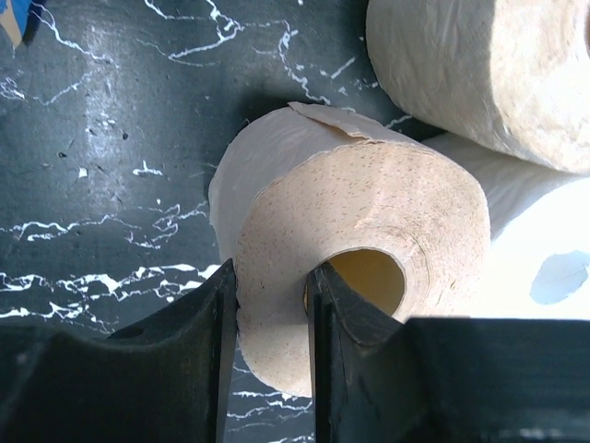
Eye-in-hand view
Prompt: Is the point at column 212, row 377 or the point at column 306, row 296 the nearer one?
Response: point at column 212, row 377

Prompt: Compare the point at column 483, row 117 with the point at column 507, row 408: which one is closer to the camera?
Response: point at column 507, row 408

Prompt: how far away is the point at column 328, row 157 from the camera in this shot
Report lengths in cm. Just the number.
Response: 11.3

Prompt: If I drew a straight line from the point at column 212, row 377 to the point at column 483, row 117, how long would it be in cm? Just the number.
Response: 12.9

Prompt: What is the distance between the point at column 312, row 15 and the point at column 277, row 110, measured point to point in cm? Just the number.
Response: 5.4

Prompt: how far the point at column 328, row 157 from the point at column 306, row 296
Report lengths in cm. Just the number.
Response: 5.2

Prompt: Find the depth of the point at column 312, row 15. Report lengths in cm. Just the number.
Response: 19.3

